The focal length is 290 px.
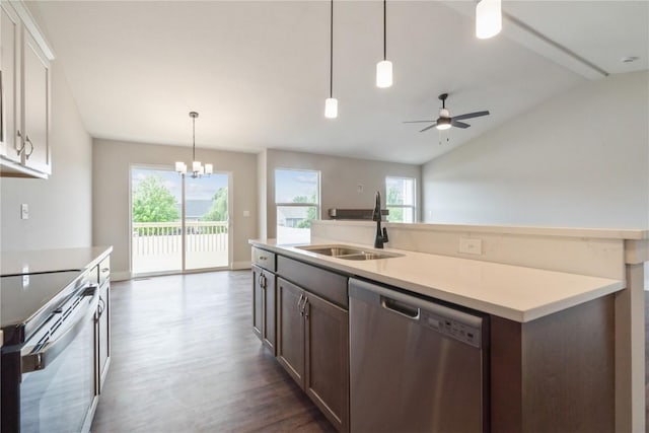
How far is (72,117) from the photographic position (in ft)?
12.4

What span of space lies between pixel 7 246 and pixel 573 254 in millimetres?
3350

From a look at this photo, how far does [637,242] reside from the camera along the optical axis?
105 cm

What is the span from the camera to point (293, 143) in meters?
5.89

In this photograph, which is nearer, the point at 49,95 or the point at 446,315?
the point at 446,315

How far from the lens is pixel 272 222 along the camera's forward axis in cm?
604

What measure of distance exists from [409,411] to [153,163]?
5.83 metres

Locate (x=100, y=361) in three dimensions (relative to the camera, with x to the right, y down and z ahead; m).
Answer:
(-1.31, 0.85, 1.73)

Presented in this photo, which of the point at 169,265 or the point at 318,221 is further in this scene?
the point at 169,265

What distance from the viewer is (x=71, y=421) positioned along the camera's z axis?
1.16 metres

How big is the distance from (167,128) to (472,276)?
5117 millimetres

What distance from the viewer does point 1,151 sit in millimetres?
1312

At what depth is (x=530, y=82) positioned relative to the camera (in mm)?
4840

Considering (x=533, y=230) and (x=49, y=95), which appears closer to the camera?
(x=533, y=230)

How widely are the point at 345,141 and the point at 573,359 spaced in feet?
18.1

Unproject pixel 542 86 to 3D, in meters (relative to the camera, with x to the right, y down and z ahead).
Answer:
(3.73, -2.23, 5.06)

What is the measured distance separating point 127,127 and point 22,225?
2.93 meters

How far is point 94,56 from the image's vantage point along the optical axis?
125 inches

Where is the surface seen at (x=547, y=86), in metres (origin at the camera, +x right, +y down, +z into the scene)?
(3.85, -2.24, 5.10)

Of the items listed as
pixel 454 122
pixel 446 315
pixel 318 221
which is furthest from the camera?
pixel 454 122

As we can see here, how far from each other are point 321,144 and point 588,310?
18.0ft

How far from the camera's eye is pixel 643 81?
15.1ft

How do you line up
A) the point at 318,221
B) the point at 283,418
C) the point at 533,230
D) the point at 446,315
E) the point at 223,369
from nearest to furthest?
the point at 446,315, the point at 533,230, the point at 283,418, the point at 223,369, the point at 318,221
